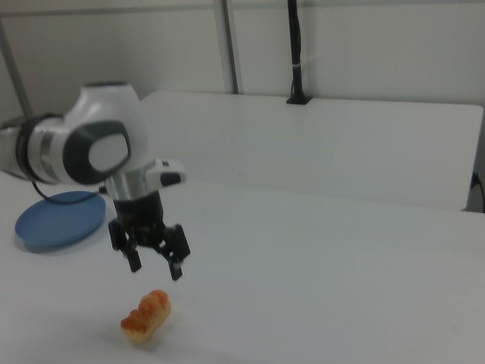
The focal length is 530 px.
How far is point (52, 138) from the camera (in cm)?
71.9
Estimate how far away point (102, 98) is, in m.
0.753
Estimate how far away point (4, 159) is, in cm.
74.7
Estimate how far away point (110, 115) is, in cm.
75.9
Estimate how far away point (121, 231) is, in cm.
93.0
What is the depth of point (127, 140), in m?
0.778
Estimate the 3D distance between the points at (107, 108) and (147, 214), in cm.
18.6
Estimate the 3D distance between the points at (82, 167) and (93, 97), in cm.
10.7
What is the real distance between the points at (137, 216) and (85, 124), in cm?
18.4
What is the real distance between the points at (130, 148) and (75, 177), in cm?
10.6
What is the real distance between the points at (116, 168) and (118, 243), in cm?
21.5
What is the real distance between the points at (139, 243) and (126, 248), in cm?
3.5
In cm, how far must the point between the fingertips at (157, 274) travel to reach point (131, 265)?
4.9
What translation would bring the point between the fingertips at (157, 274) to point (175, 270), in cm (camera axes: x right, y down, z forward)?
3.8, -1.1, -4.0
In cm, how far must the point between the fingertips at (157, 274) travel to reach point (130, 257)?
5.7
